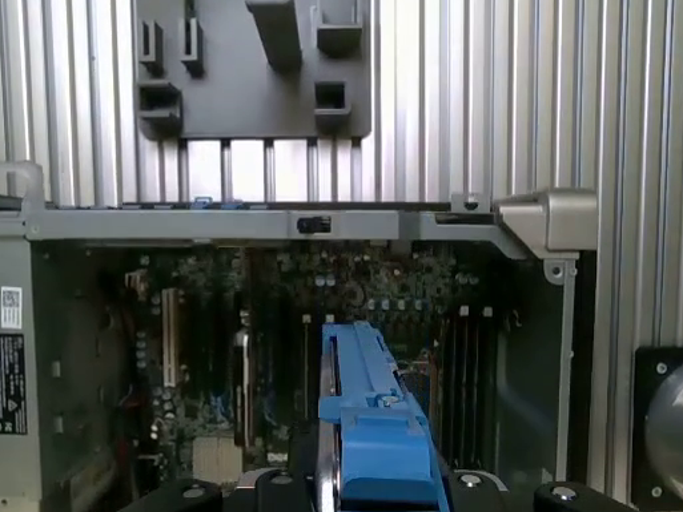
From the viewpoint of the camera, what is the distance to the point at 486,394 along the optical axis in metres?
0.474

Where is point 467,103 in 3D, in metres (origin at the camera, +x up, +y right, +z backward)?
(0.136, 0.112, -0.482)

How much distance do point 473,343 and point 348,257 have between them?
136 millimetres

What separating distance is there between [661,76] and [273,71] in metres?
0.347

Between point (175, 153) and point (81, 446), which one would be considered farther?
point (175, 153)

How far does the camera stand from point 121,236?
306 mm

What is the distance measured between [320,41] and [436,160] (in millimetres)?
143

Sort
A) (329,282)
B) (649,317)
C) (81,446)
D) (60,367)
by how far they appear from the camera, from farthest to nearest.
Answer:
(649,317)
(329,282)
(81,446)
(60,367)

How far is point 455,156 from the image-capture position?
0.481 metres

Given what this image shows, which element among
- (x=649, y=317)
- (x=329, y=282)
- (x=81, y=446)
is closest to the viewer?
(x=81, y=446)

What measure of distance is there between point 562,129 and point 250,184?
0.283m

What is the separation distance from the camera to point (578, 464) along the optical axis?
33.4 centimetres

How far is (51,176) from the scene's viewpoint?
18.33 inches

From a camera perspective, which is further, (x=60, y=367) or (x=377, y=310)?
(x=377, y=310)

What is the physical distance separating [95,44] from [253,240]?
0.939 ft

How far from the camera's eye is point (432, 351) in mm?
471

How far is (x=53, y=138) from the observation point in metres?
0.465

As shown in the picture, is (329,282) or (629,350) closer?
(329,282)

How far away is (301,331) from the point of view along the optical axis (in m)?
0.465

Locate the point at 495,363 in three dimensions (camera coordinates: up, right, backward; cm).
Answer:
(-9.7, 13.8, -47.4)

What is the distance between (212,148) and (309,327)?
18.3 cm

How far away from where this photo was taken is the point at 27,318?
0.311m

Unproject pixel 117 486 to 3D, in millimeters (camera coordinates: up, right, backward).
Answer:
(-202, -196, -441)
